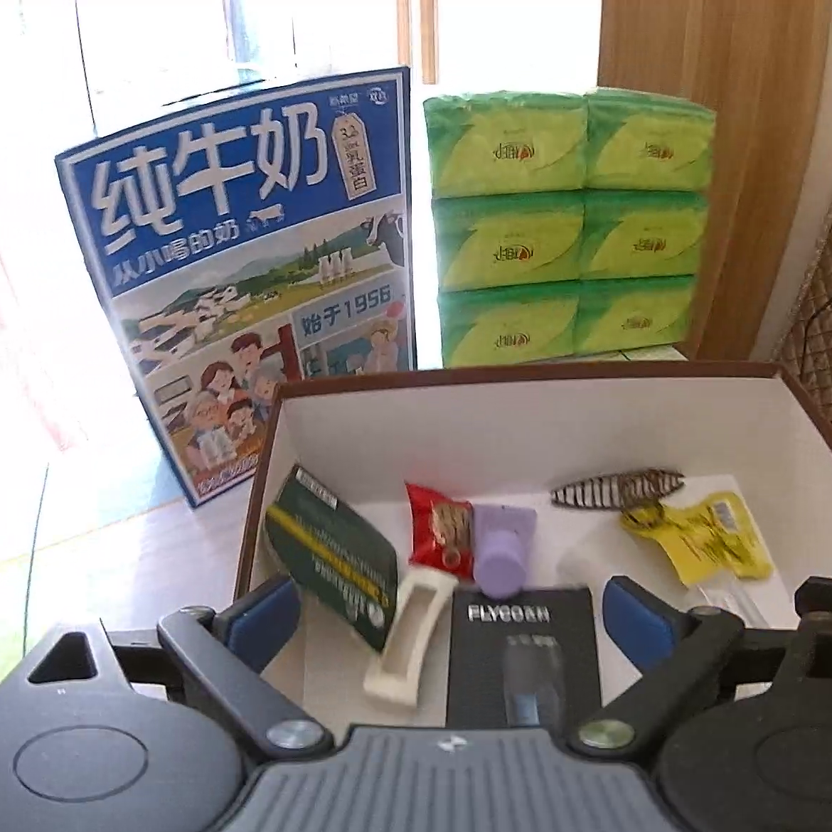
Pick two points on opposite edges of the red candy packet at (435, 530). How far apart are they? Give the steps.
Real span ≈ 3.8 cm
Opposite edges: (412, 531), (471, 530)
Span in pixels = √((471 − 412)² + (531 − 530)²) = 59 px
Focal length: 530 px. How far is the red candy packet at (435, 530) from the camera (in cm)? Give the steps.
Depth = focal length × real span ÷ span in pixels = 530 × 3.8 ÷ 59 = 34.1 cm
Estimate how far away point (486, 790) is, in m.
0.05
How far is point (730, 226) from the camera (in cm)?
65.5
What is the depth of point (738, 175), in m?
0.59
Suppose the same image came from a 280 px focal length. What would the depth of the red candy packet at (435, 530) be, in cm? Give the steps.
Depth = focal length × real span ÷ span in pixels = 280 × 3.8 ÷ 59 = 18.0 cm
